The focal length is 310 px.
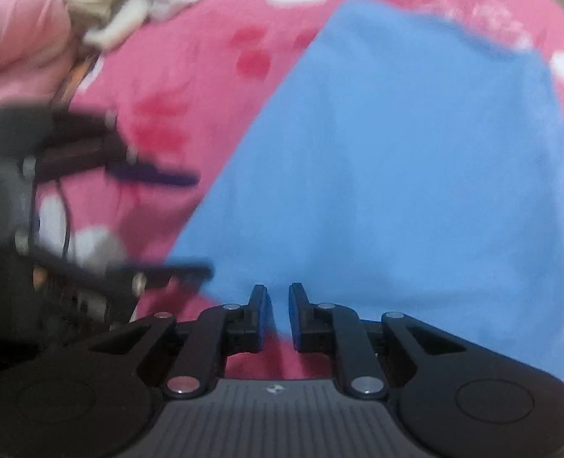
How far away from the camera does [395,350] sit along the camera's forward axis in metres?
0.075

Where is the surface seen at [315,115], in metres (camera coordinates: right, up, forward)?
(0.023, 0.079, 0.207)

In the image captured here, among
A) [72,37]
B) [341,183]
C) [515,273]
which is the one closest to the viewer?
[515,273]

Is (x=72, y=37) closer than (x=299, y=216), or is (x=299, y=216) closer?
(x=299, y=216)

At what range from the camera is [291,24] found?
12.79 inches

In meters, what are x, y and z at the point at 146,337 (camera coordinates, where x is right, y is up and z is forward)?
(-0.035, -0.028, 0.072)

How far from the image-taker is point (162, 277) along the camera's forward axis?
154 mm

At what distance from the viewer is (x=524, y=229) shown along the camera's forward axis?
0.135 meters

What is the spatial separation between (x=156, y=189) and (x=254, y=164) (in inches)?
3.28

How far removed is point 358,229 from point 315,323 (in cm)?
8.3

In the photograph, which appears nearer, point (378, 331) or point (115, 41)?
point (378, 331)

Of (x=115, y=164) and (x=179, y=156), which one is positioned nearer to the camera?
(x=115, y=164)

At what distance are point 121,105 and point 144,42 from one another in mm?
166

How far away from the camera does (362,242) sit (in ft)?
0.531

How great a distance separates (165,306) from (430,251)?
6.13 inches

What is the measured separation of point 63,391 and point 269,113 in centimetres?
21.6

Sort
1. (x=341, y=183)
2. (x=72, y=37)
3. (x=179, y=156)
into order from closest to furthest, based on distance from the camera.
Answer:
(x=341, y=183), (x=179, y=156), (x=72, y=37)

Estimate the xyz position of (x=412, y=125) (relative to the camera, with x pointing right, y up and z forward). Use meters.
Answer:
(0.085, 0.067, 0.182)

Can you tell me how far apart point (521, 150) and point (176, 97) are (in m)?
0.311

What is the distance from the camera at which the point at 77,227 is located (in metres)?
0.232

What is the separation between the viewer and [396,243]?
0.157 metres

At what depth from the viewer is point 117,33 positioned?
0.376 metres

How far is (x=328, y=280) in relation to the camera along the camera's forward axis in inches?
6.13
